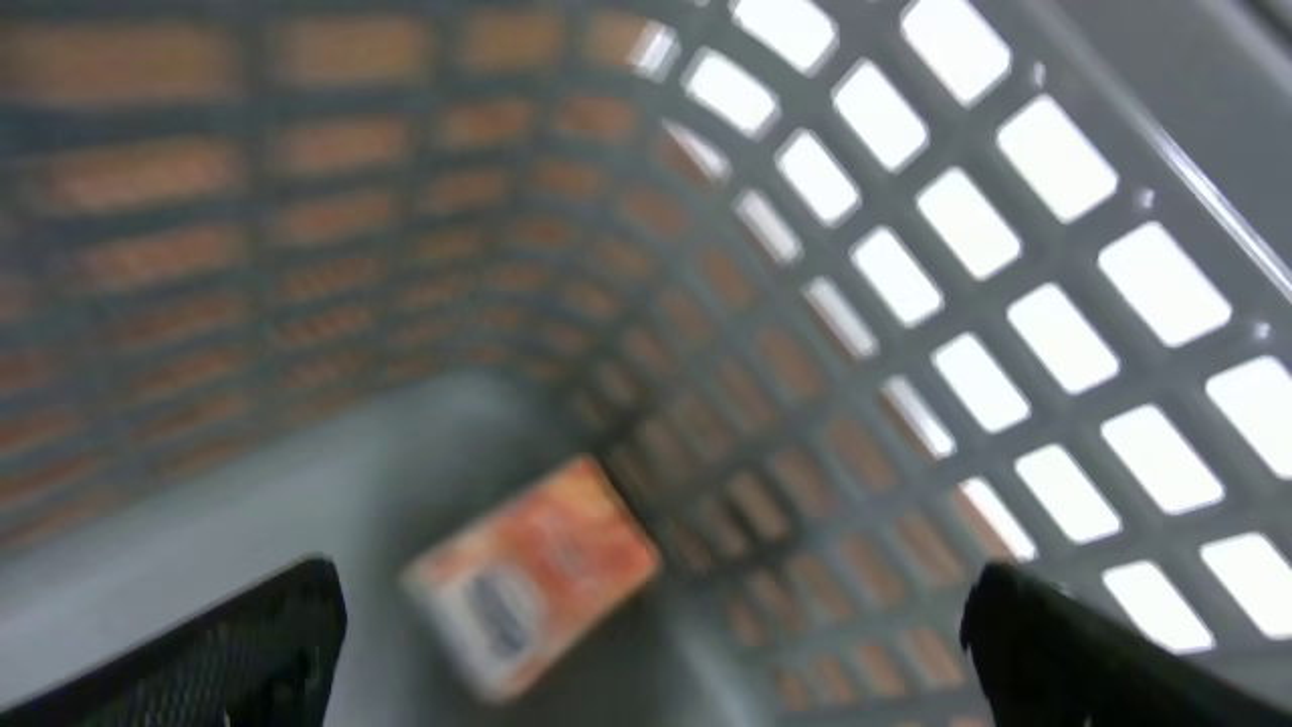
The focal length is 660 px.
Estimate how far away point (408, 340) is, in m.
0.226
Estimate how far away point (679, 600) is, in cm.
26.9
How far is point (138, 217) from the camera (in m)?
0.120
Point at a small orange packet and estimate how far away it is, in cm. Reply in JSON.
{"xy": [546, 564], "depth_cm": 23.0}
